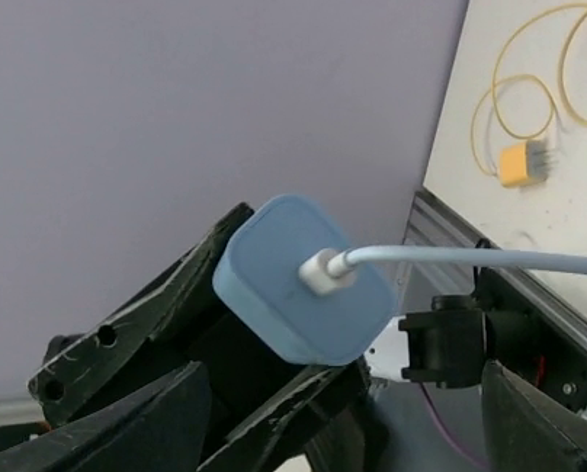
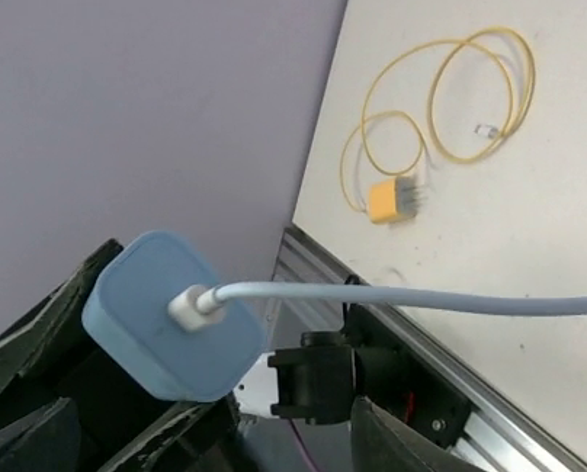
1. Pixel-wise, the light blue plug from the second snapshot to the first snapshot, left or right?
Right.
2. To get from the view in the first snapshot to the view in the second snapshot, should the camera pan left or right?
Right.
